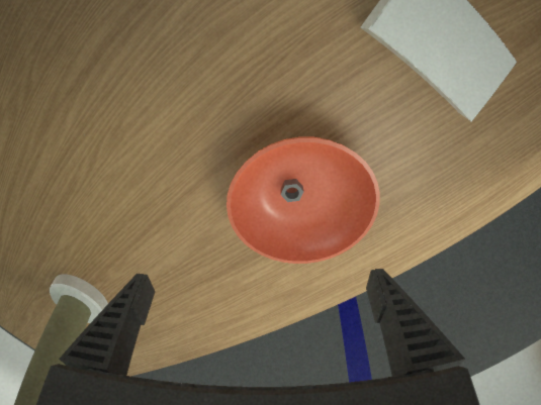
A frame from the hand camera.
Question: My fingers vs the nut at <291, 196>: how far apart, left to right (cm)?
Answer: Right: 2.3 cm.

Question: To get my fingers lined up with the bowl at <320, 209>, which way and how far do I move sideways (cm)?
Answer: Right: 4.8 cm.

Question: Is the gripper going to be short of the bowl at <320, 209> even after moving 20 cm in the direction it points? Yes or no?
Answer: No.

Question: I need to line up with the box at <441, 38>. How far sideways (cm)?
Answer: Right: 11.5 cm.

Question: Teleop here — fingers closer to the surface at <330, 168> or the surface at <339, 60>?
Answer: The surface at <330, 168>.

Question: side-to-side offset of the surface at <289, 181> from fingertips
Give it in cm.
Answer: Right: 2.0 cm.

